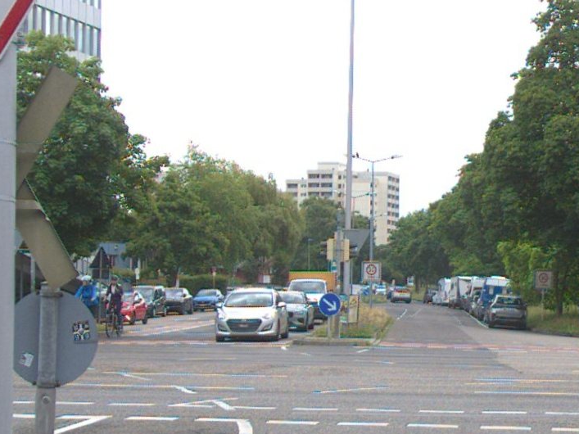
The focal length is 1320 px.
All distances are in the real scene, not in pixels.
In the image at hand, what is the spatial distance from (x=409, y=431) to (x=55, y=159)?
32085mm

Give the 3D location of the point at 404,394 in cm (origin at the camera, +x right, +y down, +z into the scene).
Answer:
(150, 223, 1736)

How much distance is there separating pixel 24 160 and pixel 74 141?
175cm

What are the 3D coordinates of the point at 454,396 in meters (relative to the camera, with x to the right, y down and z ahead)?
(2.13, 2.21, 16.90)

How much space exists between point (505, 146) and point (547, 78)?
16.0 feet

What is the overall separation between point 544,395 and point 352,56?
27.2m

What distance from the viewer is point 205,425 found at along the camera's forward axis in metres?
12.7

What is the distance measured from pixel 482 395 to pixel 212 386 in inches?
154

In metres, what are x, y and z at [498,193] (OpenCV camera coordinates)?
(9.14, -0.99, 57.49)

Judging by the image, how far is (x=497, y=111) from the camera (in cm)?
6022

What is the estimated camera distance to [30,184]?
41753 mm

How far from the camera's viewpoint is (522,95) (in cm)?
5745

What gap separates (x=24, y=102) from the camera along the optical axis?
43411 mm

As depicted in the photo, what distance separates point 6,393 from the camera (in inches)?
670

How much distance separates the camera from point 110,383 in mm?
19210

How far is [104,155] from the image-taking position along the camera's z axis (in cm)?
4202

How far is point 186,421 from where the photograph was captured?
13.1 meters

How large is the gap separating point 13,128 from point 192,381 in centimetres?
2448
